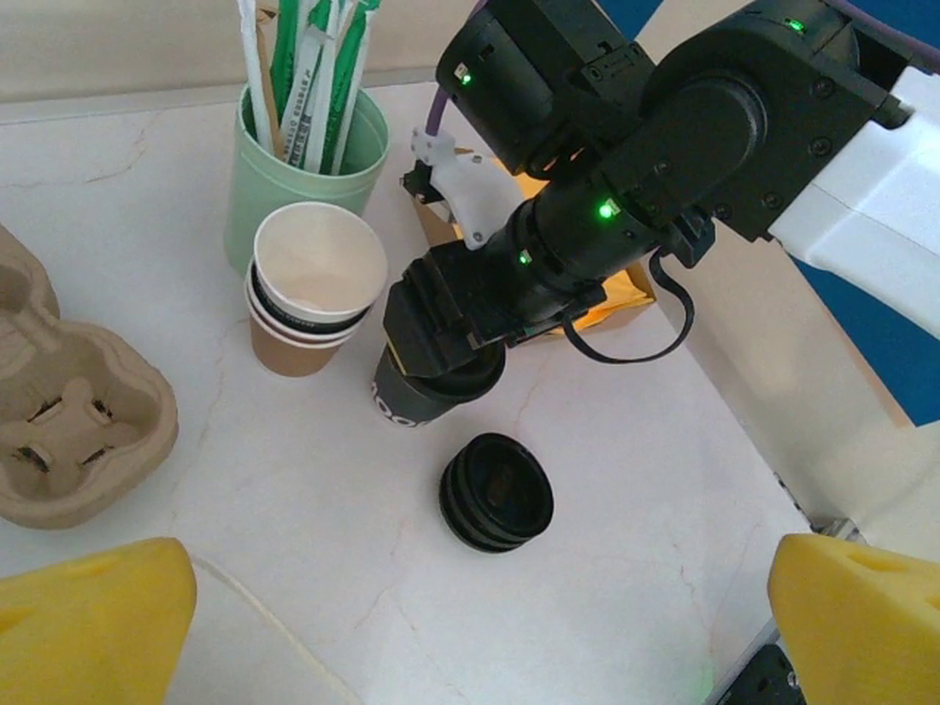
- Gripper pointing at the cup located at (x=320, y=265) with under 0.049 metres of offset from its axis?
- no
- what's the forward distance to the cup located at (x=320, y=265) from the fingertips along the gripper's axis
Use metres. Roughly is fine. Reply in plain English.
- Approximately 0.29 metres.
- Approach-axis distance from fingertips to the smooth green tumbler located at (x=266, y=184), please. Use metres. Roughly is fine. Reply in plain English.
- Approx. 0.33 metres.
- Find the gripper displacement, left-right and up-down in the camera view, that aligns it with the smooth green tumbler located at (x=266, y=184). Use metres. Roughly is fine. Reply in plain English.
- Approximately 0.14 metres left and 0.01 metres up.
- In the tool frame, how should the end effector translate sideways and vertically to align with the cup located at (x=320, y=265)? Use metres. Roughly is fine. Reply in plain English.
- You'd move 0.10 metres left and 0.04 metres down.
